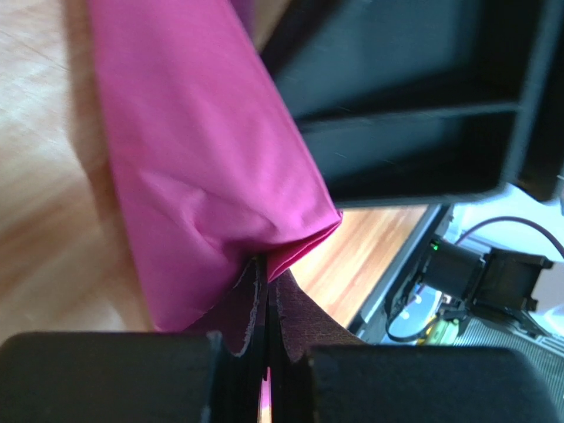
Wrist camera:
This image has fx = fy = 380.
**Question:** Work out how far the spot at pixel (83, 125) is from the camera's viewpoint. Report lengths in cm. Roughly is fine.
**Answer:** 8

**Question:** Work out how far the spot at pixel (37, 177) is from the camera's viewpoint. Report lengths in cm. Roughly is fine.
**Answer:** 8

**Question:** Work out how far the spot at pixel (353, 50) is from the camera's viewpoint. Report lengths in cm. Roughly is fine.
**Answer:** 8

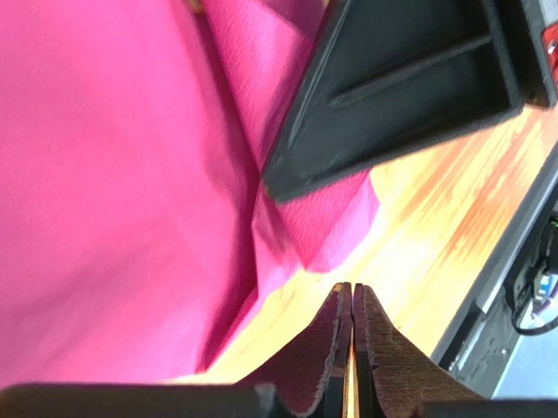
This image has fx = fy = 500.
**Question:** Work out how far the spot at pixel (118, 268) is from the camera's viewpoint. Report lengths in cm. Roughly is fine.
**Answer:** 15

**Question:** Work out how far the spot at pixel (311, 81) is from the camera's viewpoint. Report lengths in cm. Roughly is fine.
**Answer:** 15

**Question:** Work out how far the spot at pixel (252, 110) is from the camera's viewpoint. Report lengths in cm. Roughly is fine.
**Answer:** 16

